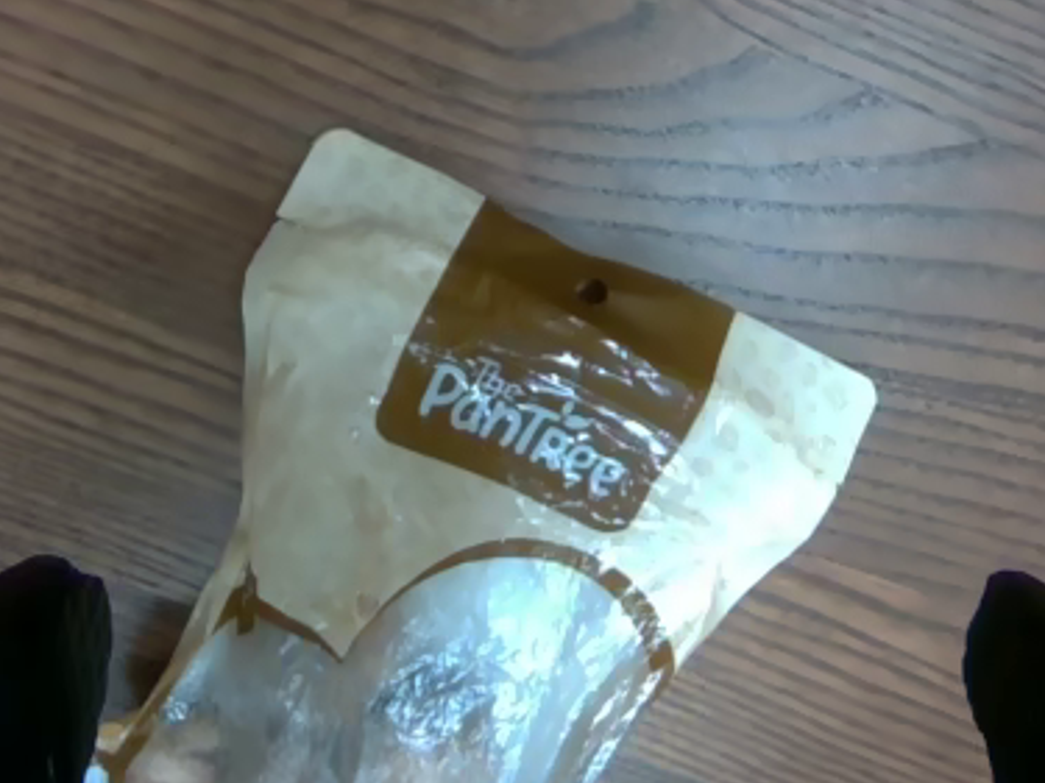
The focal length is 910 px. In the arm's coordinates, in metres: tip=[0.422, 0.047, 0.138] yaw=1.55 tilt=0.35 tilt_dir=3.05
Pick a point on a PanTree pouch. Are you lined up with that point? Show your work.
PanTree pouch: pixel (547, 444)
Where the gripper would land: (512, 385)
Gap right in the image ≈ 0.008 m
Gap up in the image ≈ -0.015 m
Image right, in the arm's axes = (cos(yaw), sin(yaw)) = (cos(1.55), sin(1.55)) = (0.021, 1.000)
Image up, in the arm's axes = (-sin(yaw), cos(yaw)) = (-1.000, 0.021)
Move = gap right × image right + gap up × image up = 0.008 × (0.021, 1.000) + (-0.015) × (-1.000, 0.021) = (0.015, 0.008) m
New position = tip + move = (0.422, 0.047) + (0.015, 0.008) = (0.437, 0.055) m
Distance to move = √(0.015² + 0.008²) = 0.017 m
Lined up (within 0.02 m)? 0.017 < 0.02, so yes
